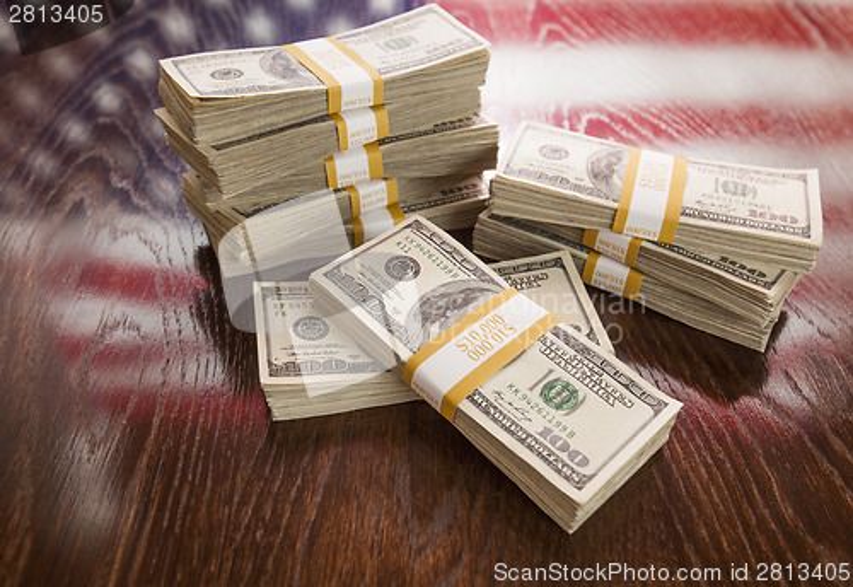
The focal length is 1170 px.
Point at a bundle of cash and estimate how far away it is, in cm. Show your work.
Pixel: (499, 367)
Edge pixels: (345, 255), (635, 470)
Size in the image = √((635 - 345)² + (470 - 255)²) = 361 px
Actual size ≈ 14.4 cm
Depth = focal length × actual size / size in the image = 1170 × 14.4 / 361 = 46.7 cm
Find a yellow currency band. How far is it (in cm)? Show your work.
Pixel: (488, 362)
Edge pixels: (406, 384), (550, 314)
Size in the image = √((550 - 406)² + (384 - 314)²) = 160 px
Actual size ≈ 6.3 cm
Depth = focal length × actual size / size in the image = 1170 × 6.3 / 160 = 46.1 cm
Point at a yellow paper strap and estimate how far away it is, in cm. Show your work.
Pixel: (475, 348)
Edge pixels: (417, 391), (538, 306)
Size in the image = √((538 - 417)² + (391 - 306)²) = 148 px
Actual size ≈ 5.9 cm
Depth = focal length × actual size / size in the image = 1170 × 5.9 / 148 = 46.6 cm
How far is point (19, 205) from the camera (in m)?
0.583
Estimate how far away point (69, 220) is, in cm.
57.2
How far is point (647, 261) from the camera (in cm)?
52.3
